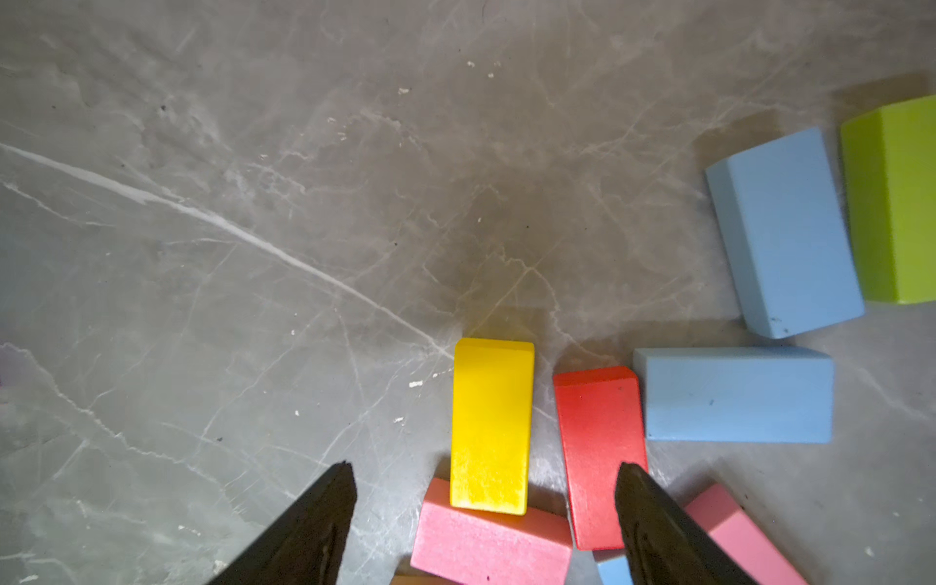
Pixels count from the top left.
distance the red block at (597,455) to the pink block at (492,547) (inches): 2.2
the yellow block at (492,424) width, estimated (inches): 1.2
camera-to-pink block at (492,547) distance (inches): 5.2
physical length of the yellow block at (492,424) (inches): 2.5
